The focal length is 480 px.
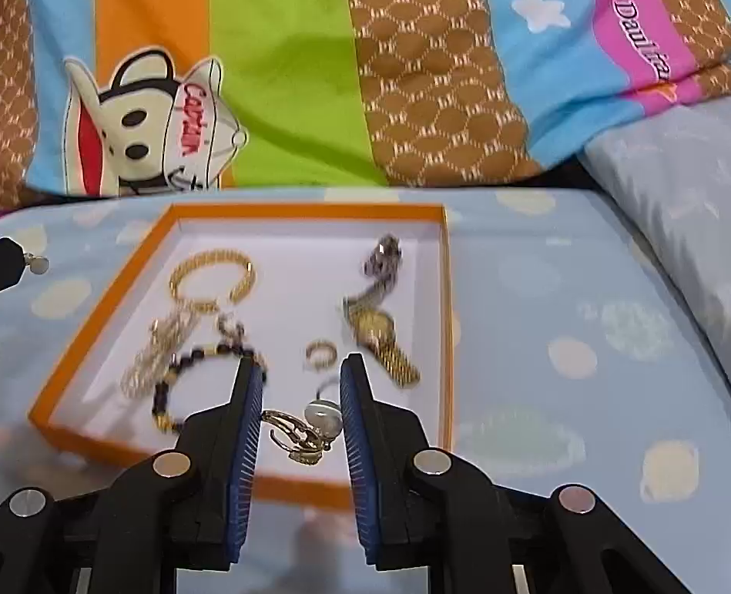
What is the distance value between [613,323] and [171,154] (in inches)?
16.32

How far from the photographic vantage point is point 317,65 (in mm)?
426

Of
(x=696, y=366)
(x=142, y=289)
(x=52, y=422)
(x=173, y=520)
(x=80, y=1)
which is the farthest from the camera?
(x=80, y=1)

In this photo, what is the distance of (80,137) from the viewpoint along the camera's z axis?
0.439 metres

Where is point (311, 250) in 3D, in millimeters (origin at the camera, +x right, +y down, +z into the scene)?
(-38, -33, 338)

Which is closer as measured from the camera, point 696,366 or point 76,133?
point 696,366

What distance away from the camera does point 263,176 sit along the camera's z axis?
1.451 feet

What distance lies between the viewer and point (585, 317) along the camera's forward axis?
0.906 ft

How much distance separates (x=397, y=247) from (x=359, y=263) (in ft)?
0.094

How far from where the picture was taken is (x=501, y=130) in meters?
0.388

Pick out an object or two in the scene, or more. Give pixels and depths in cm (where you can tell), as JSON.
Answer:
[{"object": "small gold ring", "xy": [321, 353]}, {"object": "light blue spotted bedsheet", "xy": [570, 355], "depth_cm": 25.6}, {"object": "black bead bracelet", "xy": [185, 378]}, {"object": "gold pearl earring", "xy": [304, 428]}, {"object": "gold chain bracelet", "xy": [212, 274]}, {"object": "gold watch", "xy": [381, 336], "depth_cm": 26.3}]

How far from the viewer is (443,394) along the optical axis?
24.1 cm

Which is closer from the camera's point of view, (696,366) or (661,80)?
(696,366)

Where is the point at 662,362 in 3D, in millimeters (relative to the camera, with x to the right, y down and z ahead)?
(178, 42, 244)

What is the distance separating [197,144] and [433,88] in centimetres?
24.1

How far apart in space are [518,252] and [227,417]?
277 mm

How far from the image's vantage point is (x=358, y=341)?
27.3cm

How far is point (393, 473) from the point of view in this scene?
0.265ft
